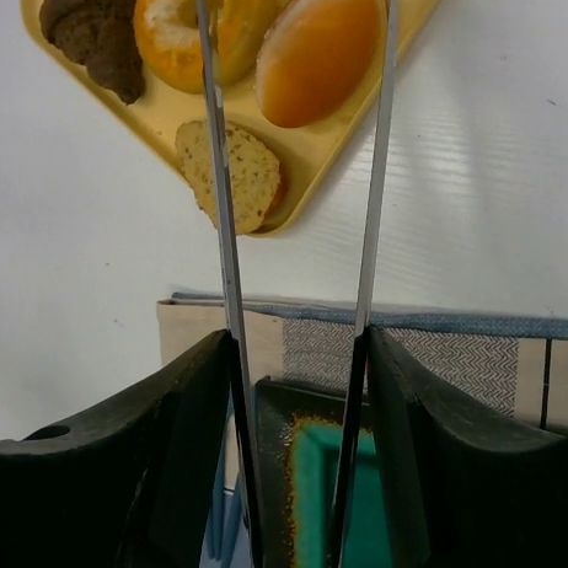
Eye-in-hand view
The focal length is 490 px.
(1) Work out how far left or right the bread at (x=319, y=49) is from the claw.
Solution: right by 0.8cm
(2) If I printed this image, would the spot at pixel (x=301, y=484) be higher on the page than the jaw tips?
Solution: no
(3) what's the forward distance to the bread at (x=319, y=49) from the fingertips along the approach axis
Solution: approx. 16.0cm
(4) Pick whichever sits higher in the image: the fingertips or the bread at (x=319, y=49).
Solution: the bread at (x=319, y=49)
